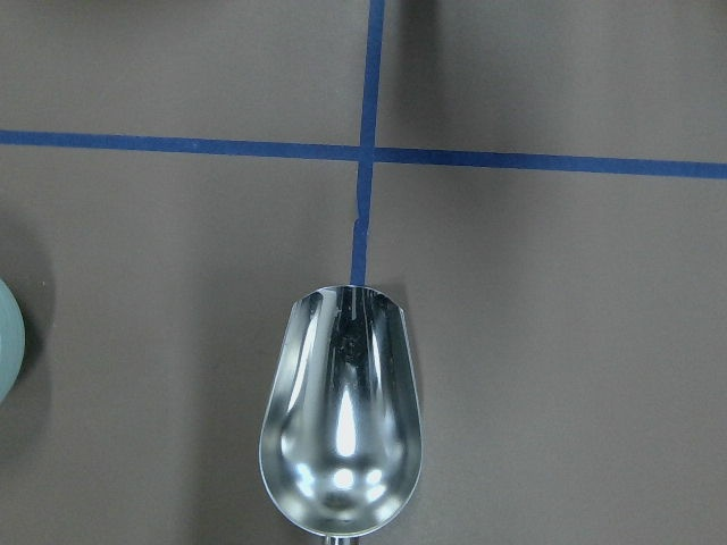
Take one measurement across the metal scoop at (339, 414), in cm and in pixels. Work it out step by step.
Real span ≈ 9.4 cm
Opposite edges: (266, 414), (418, 414)
Span in pixels = 418 - 266 = 152 px
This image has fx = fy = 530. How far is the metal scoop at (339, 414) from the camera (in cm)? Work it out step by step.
Distance from the camera = focal length · real span / span in pixels = 530 · 9.4 / 152 = 32.8 cm
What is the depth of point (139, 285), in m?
0.36
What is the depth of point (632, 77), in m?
0.34
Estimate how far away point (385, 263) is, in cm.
35.3
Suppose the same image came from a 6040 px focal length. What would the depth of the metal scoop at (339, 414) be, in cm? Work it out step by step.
Distance from the camera = focal length · real span / span in pixels = 6040 · 9.4 / 152 = 373.5 cm
